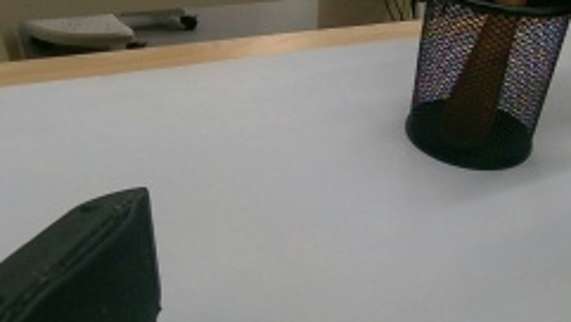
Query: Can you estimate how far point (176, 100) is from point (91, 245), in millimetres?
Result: 297 mm
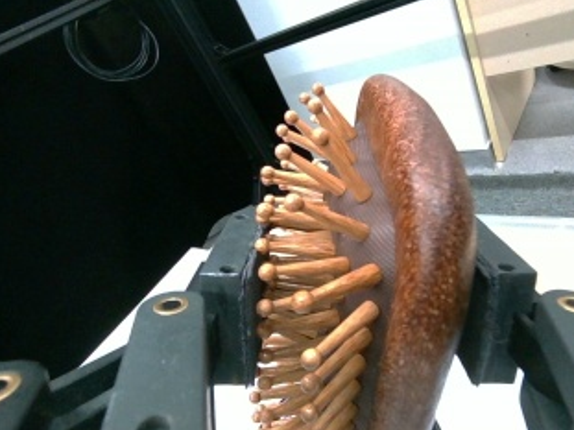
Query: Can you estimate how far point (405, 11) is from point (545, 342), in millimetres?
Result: 1304 mm
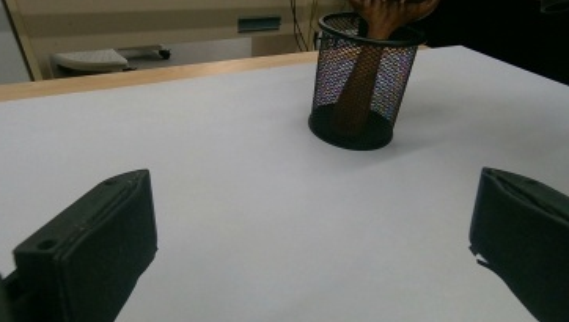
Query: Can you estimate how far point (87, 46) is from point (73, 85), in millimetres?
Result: 1024 mm
